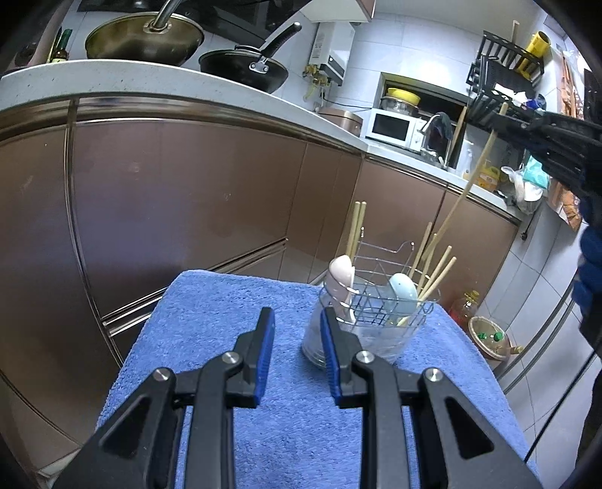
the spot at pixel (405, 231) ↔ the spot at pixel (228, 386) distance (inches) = 46
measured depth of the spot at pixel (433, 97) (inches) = 49
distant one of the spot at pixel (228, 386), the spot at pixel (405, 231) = spot at pixel (405, 231)
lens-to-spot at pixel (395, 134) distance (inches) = 54
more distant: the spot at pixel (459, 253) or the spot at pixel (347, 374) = spot at pixel (459, 253)
